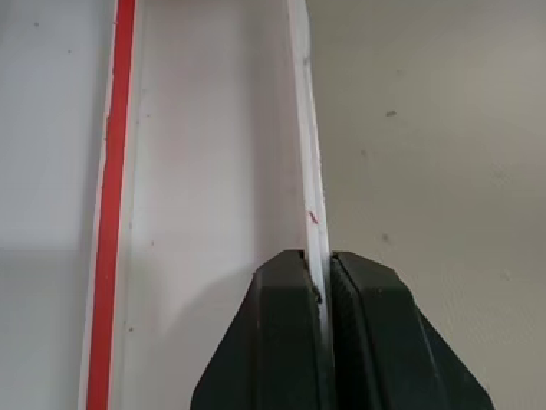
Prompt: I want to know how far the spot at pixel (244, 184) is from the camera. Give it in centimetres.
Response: 11.9

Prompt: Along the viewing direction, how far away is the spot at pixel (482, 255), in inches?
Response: 4.3

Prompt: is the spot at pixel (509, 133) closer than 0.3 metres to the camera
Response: Yes

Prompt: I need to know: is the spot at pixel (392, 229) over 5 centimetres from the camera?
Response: Yes

